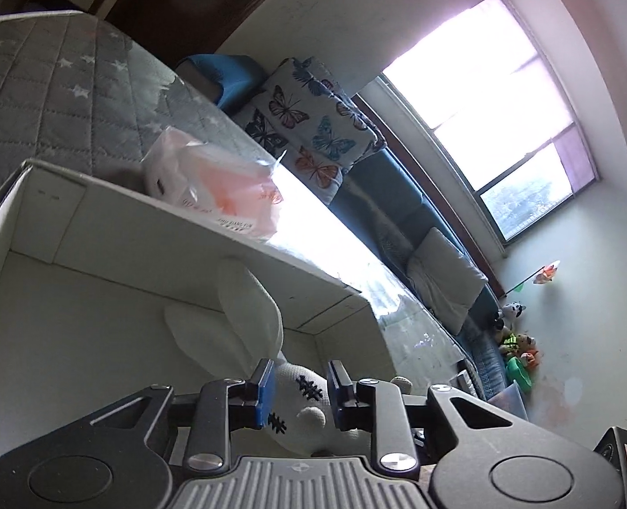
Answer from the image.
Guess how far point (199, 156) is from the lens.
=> 22.6cm
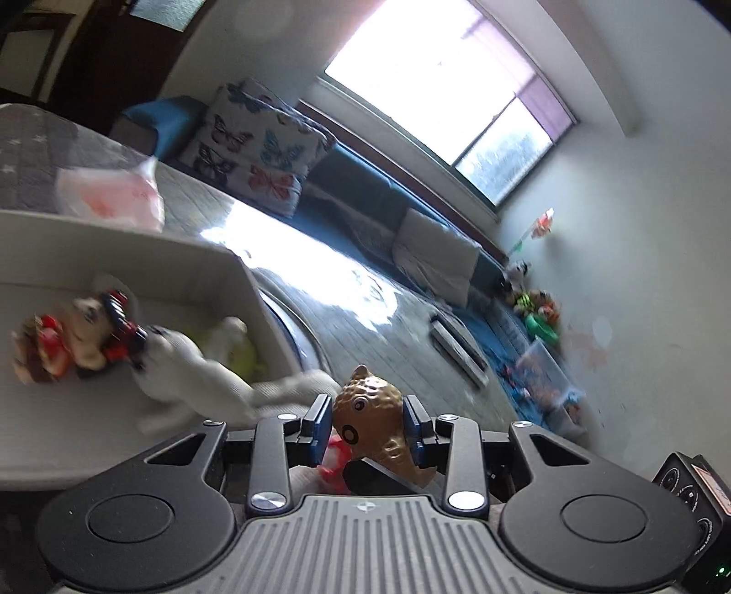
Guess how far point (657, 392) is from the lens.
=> 136.7cm
